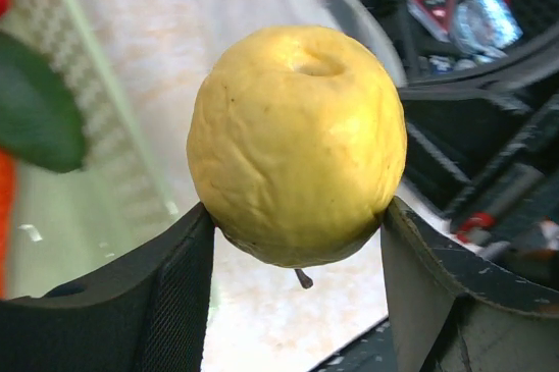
1. From this vantage point, how far off is the yellow toy fruit at x=296, y=144?
(A) 4.5 cm
(B) 7.1 cm
(C) 2.8 cm
(D) 11.1 cm
D
2. Compared to 3.5 cm, is the yellow toy fruit at x=296, y=144 wider?
(A) Yes
(B) No
A
